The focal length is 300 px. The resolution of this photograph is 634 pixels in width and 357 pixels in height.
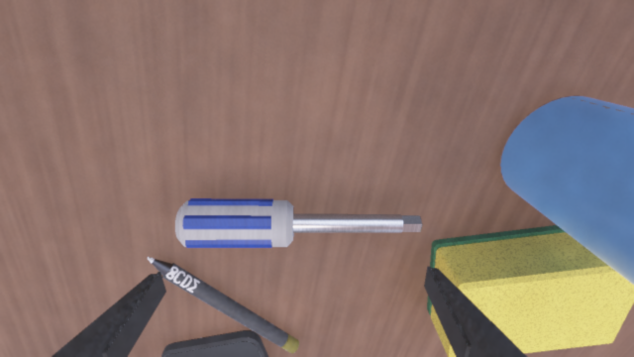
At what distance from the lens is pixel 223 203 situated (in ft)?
0.47

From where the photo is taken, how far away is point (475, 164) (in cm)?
15.4

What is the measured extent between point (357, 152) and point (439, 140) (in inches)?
1.61

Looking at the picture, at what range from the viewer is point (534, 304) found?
151 millimetres

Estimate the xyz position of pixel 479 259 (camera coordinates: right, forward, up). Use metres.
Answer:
(0.085, 0.157, -0.042)

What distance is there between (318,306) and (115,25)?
0.18m

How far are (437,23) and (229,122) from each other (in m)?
0.10

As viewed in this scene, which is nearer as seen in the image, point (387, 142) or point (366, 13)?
point (366, 13)

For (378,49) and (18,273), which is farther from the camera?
(18,273)

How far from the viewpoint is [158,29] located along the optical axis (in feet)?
0.40

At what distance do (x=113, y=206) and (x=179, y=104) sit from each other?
0.07 m

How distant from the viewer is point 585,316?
0.515 ft

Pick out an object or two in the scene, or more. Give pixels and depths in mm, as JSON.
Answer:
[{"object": "sponge", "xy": [535, 288], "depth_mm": 146}, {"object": "screwdriver", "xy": [271, 223], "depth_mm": 139}, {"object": "pen", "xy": [225, 304], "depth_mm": 181}]

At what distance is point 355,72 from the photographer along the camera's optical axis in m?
0.13

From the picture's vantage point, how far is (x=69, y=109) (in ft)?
0.44

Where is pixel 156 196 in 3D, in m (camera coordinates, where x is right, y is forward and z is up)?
(-0.083, 0.155, -0.009)

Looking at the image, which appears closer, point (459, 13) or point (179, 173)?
point (459, 13)

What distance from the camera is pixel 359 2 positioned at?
0.12m
